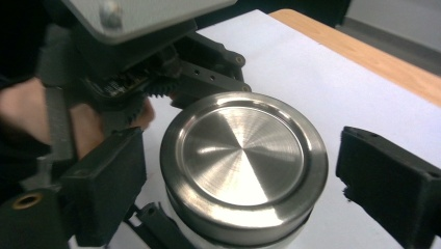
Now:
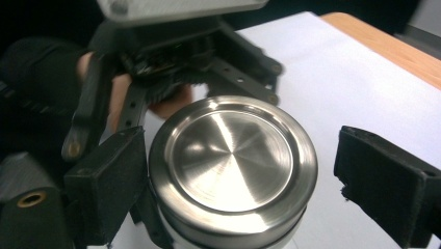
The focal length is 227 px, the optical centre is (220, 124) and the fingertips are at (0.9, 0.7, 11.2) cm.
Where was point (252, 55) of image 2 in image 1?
[215, 51]
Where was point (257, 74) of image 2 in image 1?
[221, 69]
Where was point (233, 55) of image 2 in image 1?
[194, 56]
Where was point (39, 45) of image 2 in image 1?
out of view
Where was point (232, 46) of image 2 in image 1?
[194, 46]
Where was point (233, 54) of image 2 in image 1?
[194, 55]
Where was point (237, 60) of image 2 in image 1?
[200, 60]
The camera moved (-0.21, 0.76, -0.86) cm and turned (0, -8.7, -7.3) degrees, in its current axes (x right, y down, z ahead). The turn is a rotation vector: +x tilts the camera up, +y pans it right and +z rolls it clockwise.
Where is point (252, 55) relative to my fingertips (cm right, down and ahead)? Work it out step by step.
Match in image 1: (215, 51)
Lens distortion: small
With the camera's turn undone = (215, 51) rotated by (0, 8.7, 7.3) degrees = (259, 52)
Shift in x = 259 - 252 = 7 px, too small to triangulate
Depth by eye ≈ 17.9 cm
Right of the camera = (x - centre x) * depth / focal length = (252 - 220) * 17.9 / 227 = 2.5 cm
Down from the camera = (y - centre y) * depth / focal length = (55 - 124) * 17.9 / 227 = -5.4 cm
Offset = (right, down, depth) - fingertips = (2.5, -5.4, 17.9) - (0.9, 0.7, 11.2) = (1.6, -6.1, 6.7) cm
Would closing now pinch that exact spot? no
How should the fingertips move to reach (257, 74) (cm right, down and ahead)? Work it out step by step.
Match in image 1: (221, 69)
Lens distortion: small
With the camera's turn undone = (221, 69) rotated by (0, 8.7, 7.3) degrees = (263, 71)
Shift in x = 263 - 257 = 6 px, too small to triangulate
Depth by eye ≈ 18.3 cm
Right of the camera = (x - centre x) * depth / focal length = (257 - 220) * 18.3 / 227 = 3.0 cm
Down from the camera = (y - centre y) * depth / focal length = (74 - 124) * 18.3 / 227 = -4.0 cm
Offset = (right, down, depth) - fingertips = (3.0, -4.0, 18.3) - (0.9, 0.7, 11.2) = (2.1, -4.7, 7.1) cm
Would closing now pinch that exact spot? no
